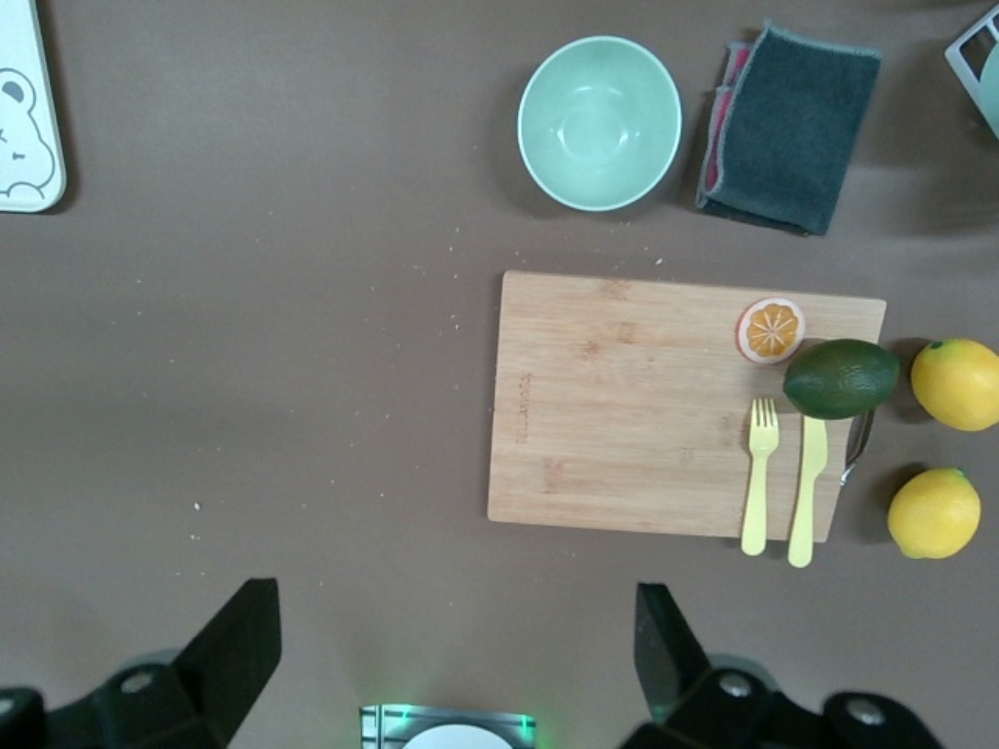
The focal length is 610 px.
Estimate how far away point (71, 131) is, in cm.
50.1
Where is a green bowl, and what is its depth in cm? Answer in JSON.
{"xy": [598, 117], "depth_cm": 47.5}
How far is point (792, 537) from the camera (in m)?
0.571
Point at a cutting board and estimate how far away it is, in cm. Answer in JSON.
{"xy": [626, 383], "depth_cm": 53.6}
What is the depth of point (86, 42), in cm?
48.1
